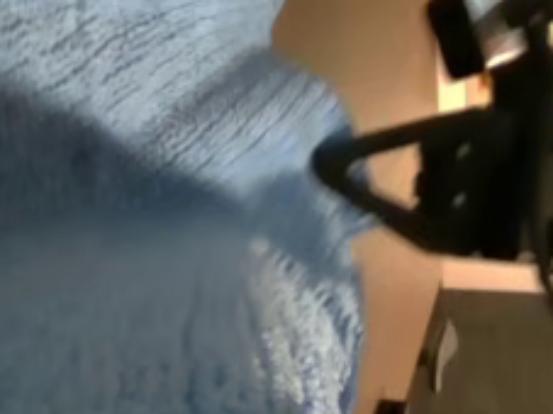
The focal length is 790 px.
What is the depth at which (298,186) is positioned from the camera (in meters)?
0.32

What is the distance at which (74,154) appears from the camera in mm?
210

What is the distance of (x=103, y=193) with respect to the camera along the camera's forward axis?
223 mm

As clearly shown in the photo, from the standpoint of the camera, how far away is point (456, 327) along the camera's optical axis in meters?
3.49

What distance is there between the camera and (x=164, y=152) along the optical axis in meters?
0.26

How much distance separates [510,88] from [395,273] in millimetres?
340

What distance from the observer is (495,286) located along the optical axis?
11.449 ft

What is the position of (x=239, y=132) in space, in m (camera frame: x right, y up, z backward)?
(-0.014, 0.029, -0.309)

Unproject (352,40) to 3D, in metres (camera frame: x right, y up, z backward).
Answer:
(0.047, 0.105, -0.496)

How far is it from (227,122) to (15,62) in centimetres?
12.4

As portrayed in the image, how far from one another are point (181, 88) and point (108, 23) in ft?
0.16

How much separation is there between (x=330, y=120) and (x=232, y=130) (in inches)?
2.48

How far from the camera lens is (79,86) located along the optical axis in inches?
8.33

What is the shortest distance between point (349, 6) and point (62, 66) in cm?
32.0

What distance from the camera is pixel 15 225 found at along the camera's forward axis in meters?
0.18

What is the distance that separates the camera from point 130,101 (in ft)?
0.78

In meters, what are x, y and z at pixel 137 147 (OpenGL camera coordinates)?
(-0.043, 0.018, -0.243)
